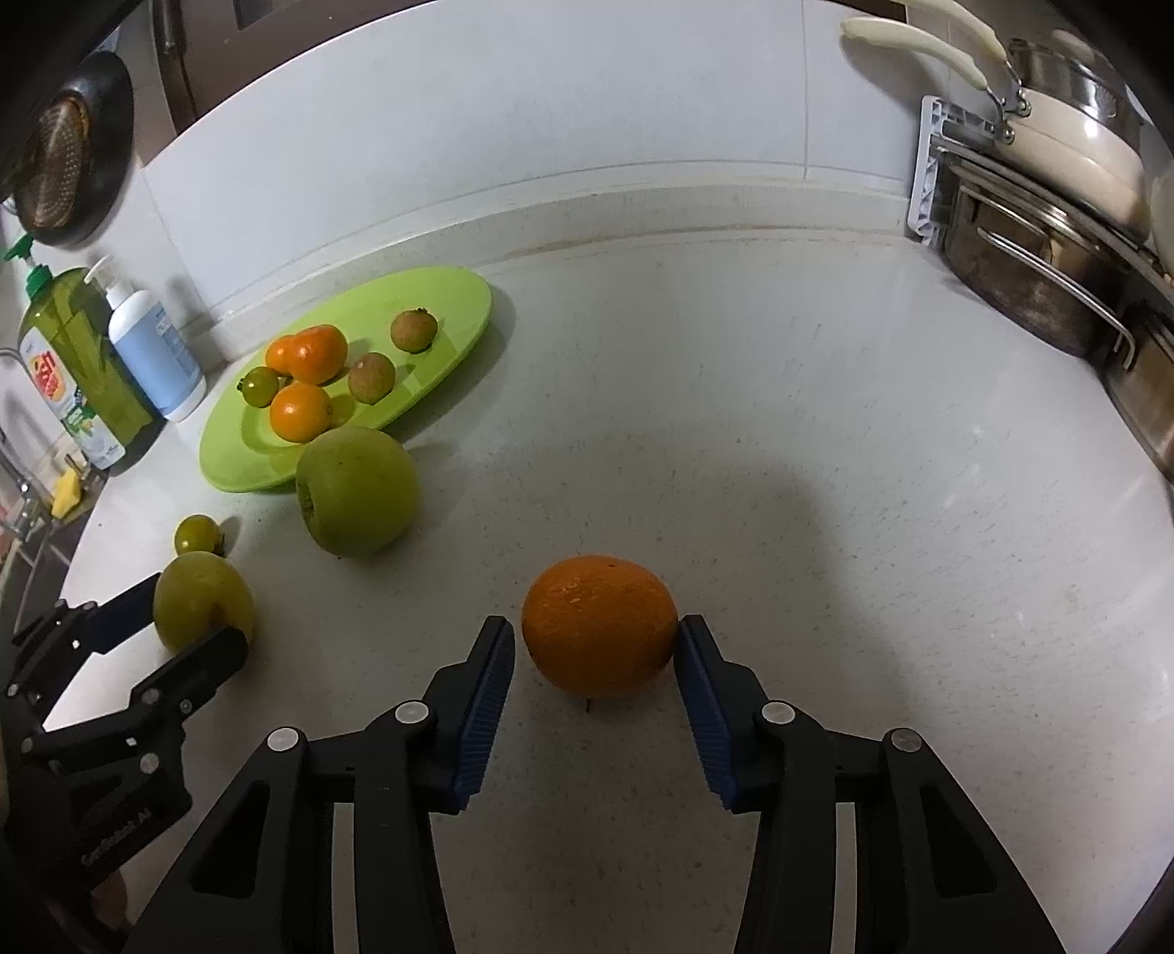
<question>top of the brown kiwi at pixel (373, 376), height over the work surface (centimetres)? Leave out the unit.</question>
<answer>3</answer>
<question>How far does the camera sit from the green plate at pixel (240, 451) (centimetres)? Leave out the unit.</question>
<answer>21</answer>
